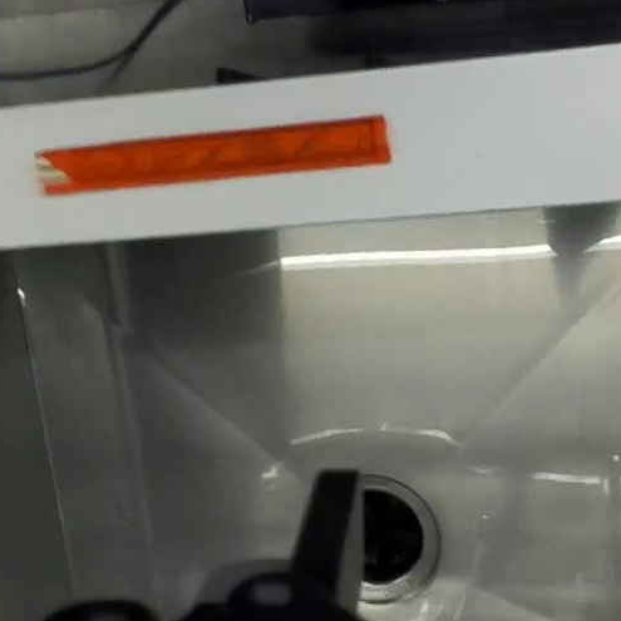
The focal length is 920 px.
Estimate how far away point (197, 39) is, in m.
1.423
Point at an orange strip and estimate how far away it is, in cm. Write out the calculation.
Pixel: (212, 156)
Opposite edges: (38, 176), (388, 139)
Size in the image = √((388 − 38)² + (176 − 139)²) = 352 px
Actual size ≈ 22.8 cm
Depth = focal length × actual size / size in the image = 920 × 22.8 / 352 = 59.6 cm
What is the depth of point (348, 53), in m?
1.388
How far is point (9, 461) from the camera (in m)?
0.752
